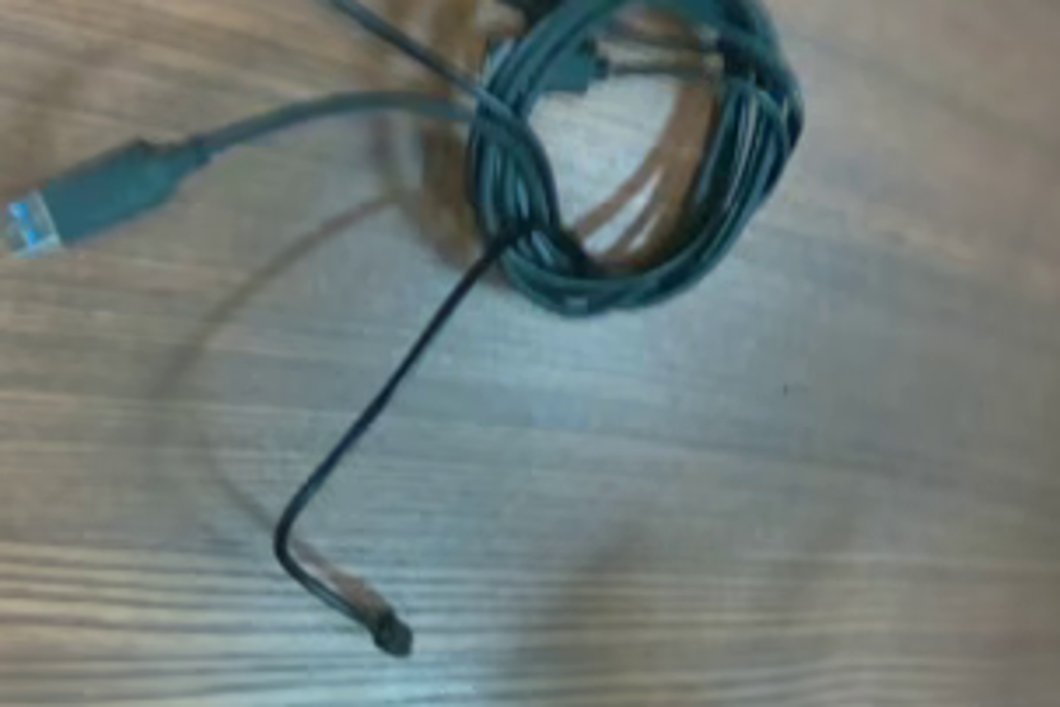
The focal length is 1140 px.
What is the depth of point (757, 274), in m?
0.368
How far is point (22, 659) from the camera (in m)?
0.287
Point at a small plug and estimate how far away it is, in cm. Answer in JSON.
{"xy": [120, 180], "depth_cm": 23.6}
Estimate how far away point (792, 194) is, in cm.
36.4
